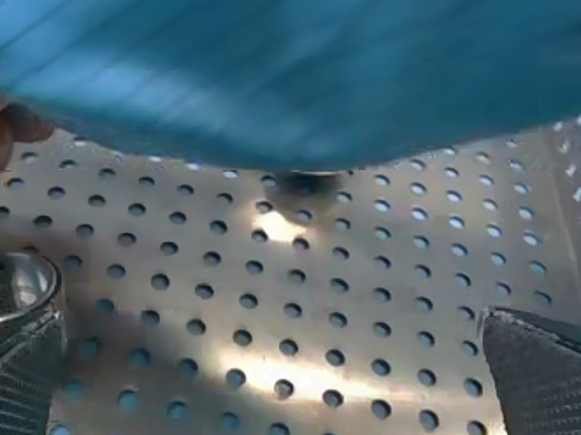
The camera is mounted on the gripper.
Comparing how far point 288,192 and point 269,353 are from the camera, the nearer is point 269,353.
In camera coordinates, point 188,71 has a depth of 9.0cm.
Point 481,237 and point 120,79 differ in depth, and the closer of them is point 120,79.
